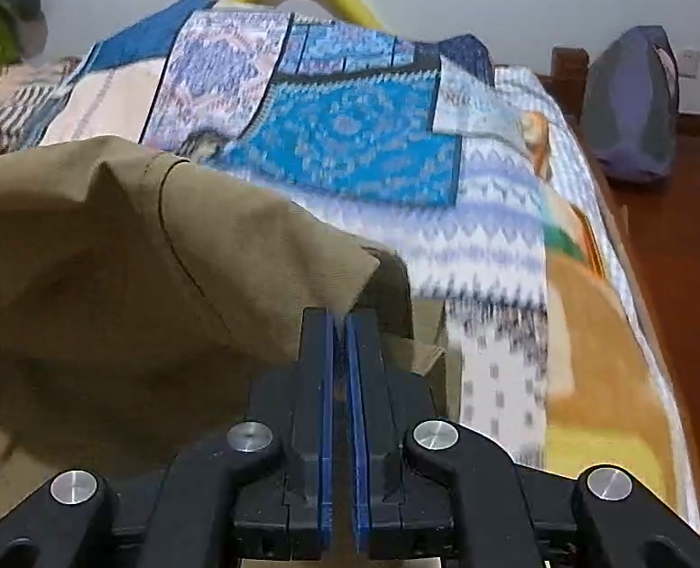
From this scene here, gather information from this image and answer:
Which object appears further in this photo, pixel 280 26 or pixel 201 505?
pixel 280 26

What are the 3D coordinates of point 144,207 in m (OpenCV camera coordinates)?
(-0.062, -0.022, 0.159)

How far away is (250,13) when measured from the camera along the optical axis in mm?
793

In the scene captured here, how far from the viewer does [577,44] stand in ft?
4.764

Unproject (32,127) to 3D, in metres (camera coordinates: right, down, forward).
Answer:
(-0.477, -0.219, 0.714)

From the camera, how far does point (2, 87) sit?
99.7 centimetres

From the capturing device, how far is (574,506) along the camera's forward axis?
74mm

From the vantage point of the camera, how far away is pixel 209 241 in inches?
6.22

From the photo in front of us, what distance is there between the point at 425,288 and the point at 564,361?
0.119m

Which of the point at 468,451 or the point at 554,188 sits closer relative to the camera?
the point at 468,451

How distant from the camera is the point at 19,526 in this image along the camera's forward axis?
2.45 inches

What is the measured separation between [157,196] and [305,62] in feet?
2.097

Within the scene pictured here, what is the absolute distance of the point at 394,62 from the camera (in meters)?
0.693

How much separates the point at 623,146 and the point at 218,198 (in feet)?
4.638

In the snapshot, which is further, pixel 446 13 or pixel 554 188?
pixel 446 13

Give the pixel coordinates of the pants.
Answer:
[131, 252]

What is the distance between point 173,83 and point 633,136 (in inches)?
45.95

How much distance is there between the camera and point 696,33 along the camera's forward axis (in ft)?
4.458
